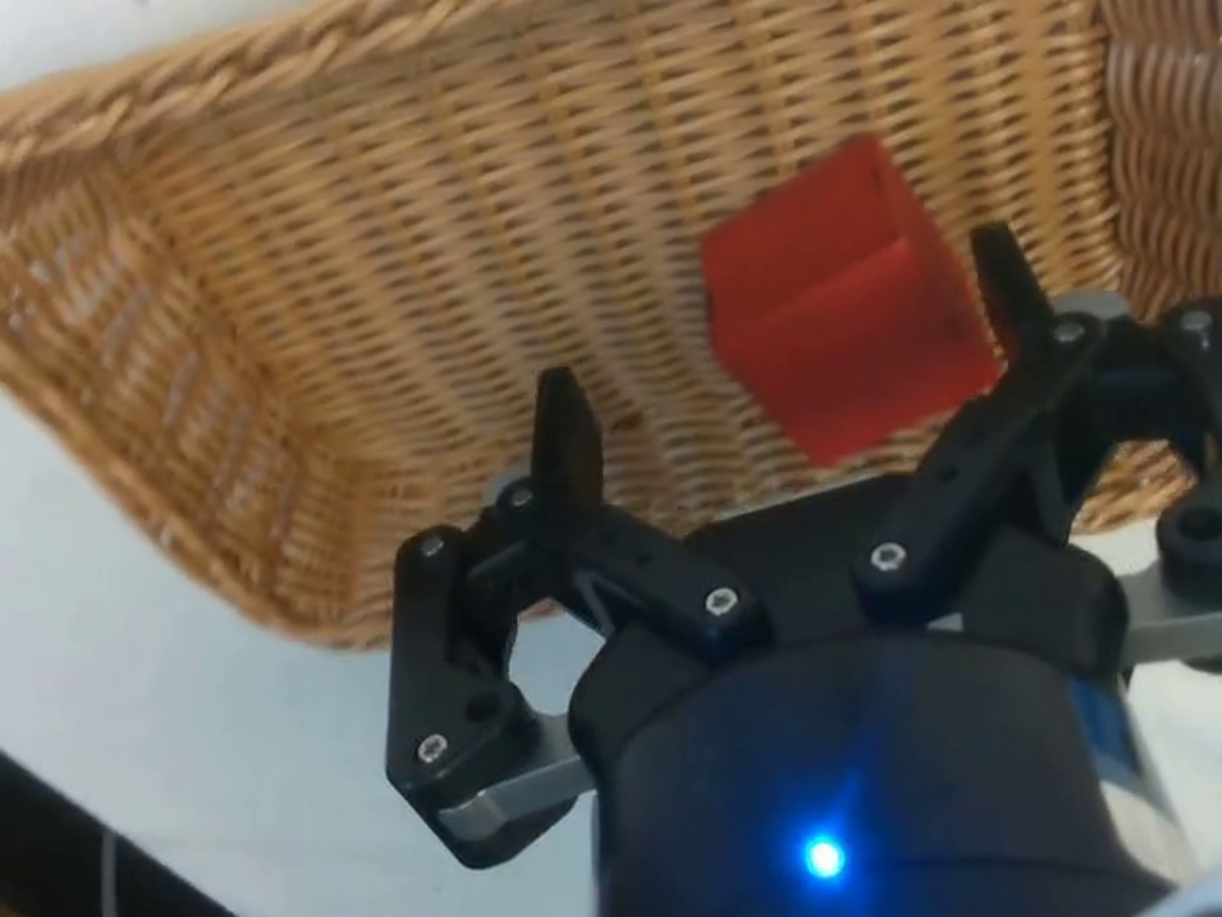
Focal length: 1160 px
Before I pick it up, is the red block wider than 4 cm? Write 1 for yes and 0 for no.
1
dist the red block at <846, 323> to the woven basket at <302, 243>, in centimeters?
The red block at <846, 323> and the woven basket at <302, 243> are 14.5 cm apart.
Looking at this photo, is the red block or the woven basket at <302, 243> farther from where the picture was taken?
In this photo, of the red block and the woven basket at <302, 243>, the more distant one is the woven basket.
